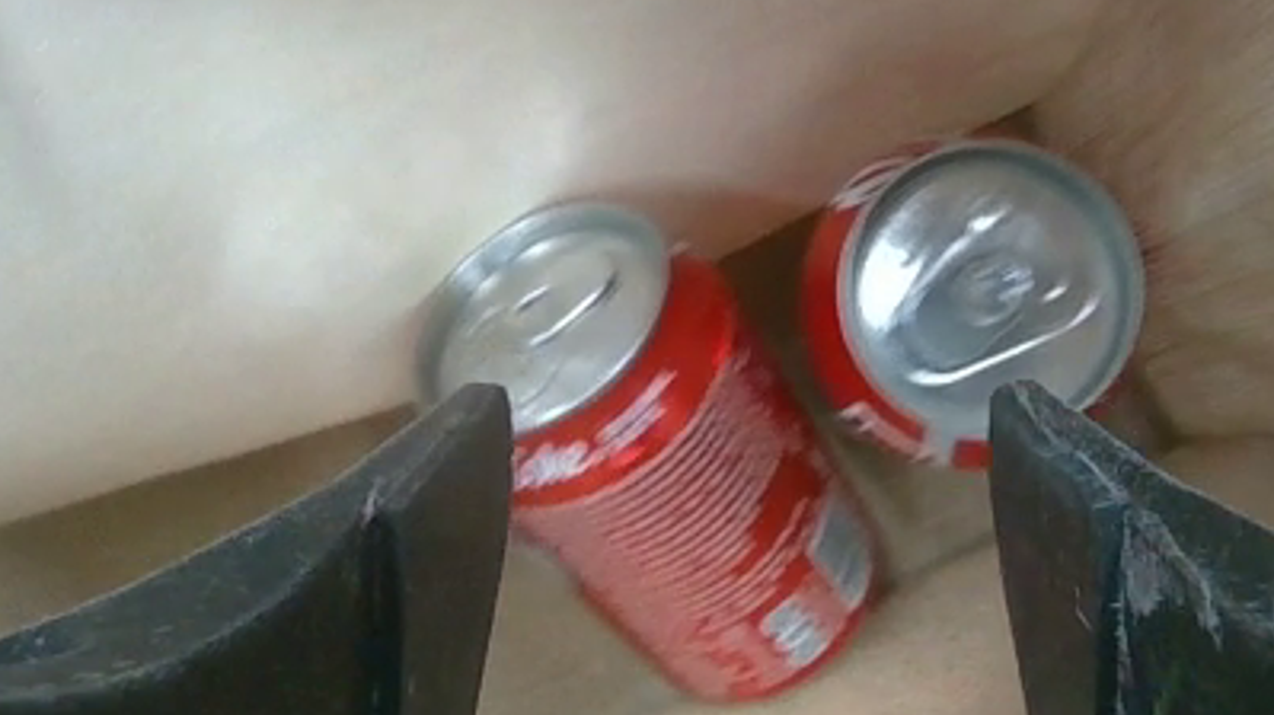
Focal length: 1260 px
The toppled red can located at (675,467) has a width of 2.2 inches.
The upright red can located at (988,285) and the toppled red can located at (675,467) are 2.6 inches apart.
